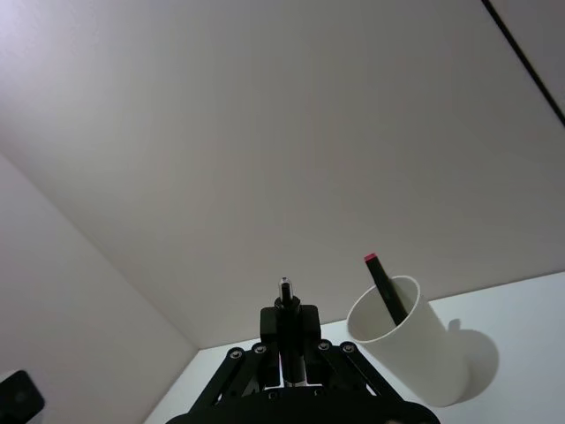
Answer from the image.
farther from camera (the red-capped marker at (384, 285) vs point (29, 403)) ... The red-capped marker at (384, 285)
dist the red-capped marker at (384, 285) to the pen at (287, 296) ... 237 millimetres
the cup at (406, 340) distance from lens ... 302 millimetres
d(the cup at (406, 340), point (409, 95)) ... 229 millimetres
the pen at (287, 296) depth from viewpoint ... 155 millimetres
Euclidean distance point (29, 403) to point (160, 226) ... 428 millimetres
